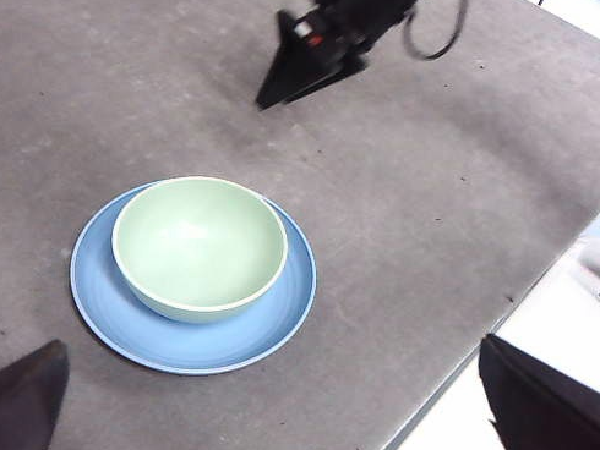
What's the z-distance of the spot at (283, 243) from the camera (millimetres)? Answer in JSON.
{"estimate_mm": 470}

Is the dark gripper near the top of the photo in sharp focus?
No, it looks somewhat blurry.

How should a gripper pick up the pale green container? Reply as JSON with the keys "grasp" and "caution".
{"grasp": "pinch the rim from above, with one finger inside and one outside", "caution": "lift it straight up so that what is under it does not shift"}

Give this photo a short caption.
Tableware on a grey surface

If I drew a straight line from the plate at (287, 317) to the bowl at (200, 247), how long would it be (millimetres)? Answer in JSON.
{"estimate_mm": 107}

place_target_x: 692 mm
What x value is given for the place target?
The place target's x value is 692 mm.

